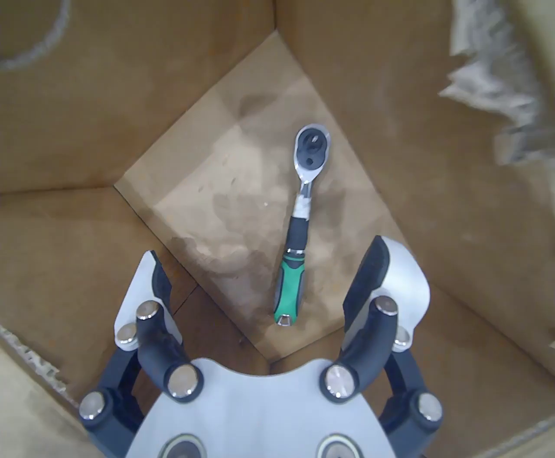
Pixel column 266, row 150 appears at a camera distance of 198 mm.
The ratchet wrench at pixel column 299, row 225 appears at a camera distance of 198 mm.
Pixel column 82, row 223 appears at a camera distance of 165 mm.
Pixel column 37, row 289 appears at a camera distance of 116 mm.
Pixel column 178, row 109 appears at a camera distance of 179 mm.
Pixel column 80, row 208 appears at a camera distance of 170 mm.
